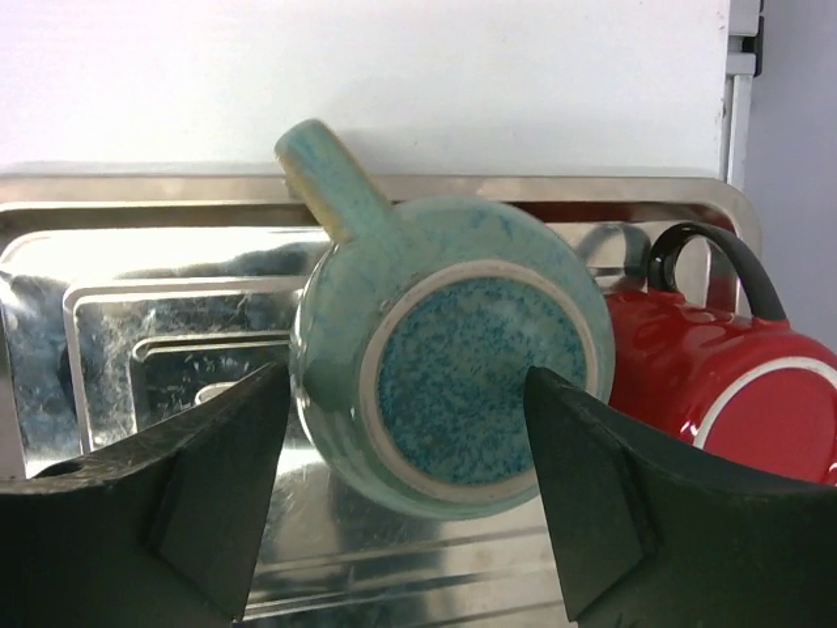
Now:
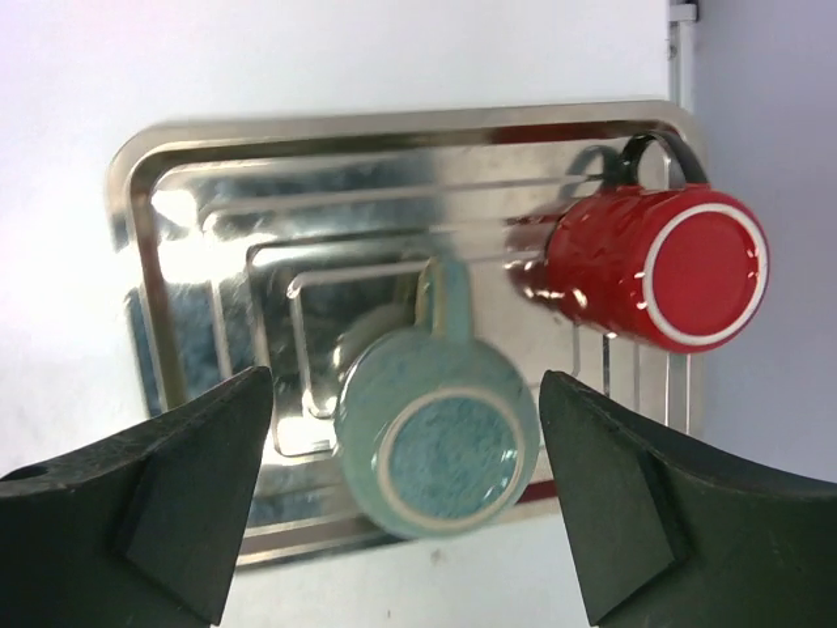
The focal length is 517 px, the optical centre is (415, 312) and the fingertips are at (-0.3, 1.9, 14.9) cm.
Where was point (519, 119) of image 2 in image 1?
[521, 193]
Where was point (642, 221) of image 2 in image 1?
[691, 360]
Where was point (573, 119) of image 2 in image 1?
[593, 197]
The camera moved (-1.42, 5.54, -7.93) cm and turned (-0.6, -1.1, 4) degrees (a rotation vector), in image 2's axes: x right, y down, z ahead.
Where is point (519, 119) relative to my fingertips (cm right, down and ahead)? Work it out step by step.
Match in image 1: (521, 193)
Lens distortion: small
Without the rotation = (521, 193) rotated by (0.6, 1.1, -4) degrees = (523, 179)
Disparity in y = 179 - 119 = 60 px
Pixels from centre = 179 - 312 = -133 px
Depth = (focal length × move down - pixels from centre × move ahead) / disparity = (517 × 5.54 - (-133) × (-7.93)) / 60 = (2864.18 - 1054.69) / 60 = 1809.49 / 60 = 30.2 cm
Right of the camera = (x - centre x) × depth / focal length = (519 - 415) × 30.2 / 517 = 6.1 cm
Down from the camera = (y - centre y) × depth / focal length = (119 - 312) × 30.2 / 517 = -11.3 cm
Offset = (right, down, depth) - fingertips = (6.1, -11.3, 30.2) - (-0.3, 1.9, 14.9) = (6.4, -13.2, 15.3) cm
Between the fingers? no
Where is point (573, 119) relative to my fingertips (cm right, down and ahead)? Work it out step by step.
Match in image 1: (593, 197)
Lens distortion: small
Without the rotation = (593, 197) rotated by (0.6, 1.1, -4) degrees = (596, 178)
Disparity in y = 178 - 119 = 59 px
Pixels from centre = 178 - 312 = -134 px
Depth = (focal length × move down - pixels from centre × move ahead) / disparity = (517 × 5.54 - (-134) × (-7.93)) / 59 = (2864.18 - 1062.62) / 59 = 1801.56 / 59 = 30.5 cm
Right of the camera = (x - centre x) × depth / focal length = (573 - 415) × 30.5 / 517 = 9.3 cm
Down from the camera = (y - centre y) × depth / focal length = (119 - 312) × 30.5 / 517 = -11.4 cm
Offset = (right, down, depth) - fingertips = (9.3, -11.4, 30.5) - (-0.3, 1.9, 14.9) = (9.6, -13.3, 15.6) cm
Between the fingers? no
